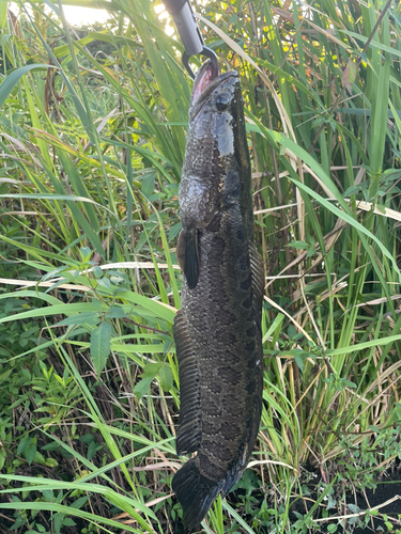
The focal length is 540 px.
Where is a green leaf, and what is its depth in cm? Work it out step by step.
Location: (101, 346)
Edge pixels: (97, 375), (104, 322)
Apparent size = sqrt((104 - 97)^2 + (375 - 322)^2) = 53 px
Physical size ≈ 8.0 cm
Distance = focal length * physical size / apparent size = 540 * 8.0 / 53 = 81.5 cm
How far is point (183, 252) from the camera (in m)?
0.76
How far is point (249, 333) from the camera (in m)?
0.77
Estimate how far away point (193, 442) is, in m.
0.82
